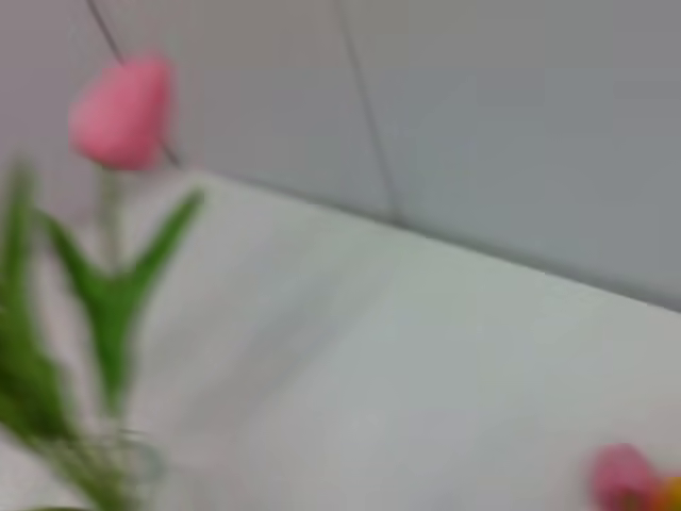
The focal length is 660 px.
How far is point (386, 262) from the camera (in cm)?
52.8
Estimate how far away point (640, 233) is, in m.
0.426
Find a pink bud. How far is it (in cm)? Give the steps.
Location: (119, 119)
Edge pixels: (111, 167), (128, 61)
Size in pixels = √((128 - 111)² + (167 - 61)²) = 107 px
True size ≈ 4.0 cm
Depth = focal length × true size / size in pixels = 660 × 4.0 / 107 = 24.7 cm
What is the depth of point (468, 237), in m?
0.543
